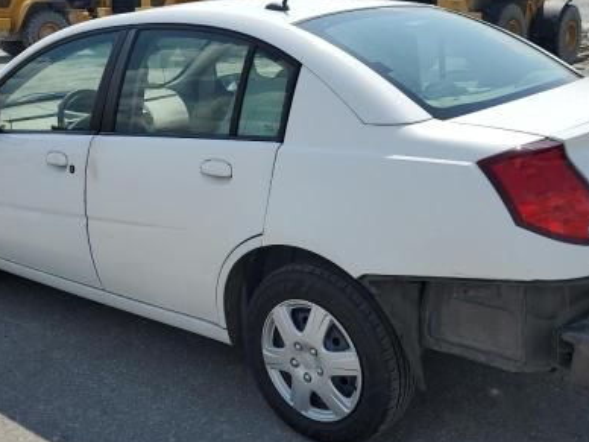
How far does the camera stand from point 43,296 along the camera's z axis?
15.2ft

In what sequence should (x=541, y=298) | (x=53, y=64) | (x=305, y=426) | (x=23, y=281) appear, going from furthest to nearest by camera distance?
(x=23, y=281), (x=53, y=64), (x=305, y=426), (x=541, y=298)

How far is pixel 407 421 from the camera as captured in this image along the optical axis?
10.4ft

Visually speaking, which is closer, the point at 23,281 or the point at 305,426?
the point at 305,426

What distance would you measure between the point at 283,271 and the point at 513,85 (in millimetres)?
1205

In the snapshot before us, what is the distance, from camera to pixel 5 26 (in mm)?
21547

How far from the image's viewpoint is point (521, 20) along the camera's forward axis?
15144mm

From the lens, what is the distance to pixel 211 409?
334 cm

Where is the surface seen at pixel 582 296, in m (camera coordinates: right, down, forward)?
(0.95, 0.25, 2.61)

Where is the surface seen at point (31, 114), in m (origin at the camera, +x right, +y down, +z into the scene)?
(-1.33, -0.54, 4.04)

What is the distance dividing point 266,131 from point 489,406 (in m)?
1.45

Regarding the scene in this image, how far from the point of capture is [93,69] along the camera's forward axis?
12.3 feet

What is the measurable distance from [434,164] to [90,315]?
2.50 meters

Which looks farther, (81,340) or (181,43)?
(81,340)

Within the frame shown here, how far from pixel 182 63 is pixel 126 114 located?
0.34m

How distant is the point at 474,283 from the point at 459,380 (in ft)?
3.62

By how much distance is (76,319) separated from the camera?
14.1 feet

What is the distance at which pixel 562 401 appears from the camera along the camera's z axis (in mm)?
3273

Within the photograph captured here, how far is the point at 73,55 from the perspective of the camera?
388 cm

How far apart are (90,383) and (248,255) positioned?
1.10 meters

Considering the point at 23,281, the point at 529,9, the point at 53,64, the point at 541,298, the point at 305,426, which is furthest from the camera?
the point at 529,9

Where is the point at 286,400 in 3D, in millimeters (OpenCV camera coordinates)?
(-32, 700, 3107)
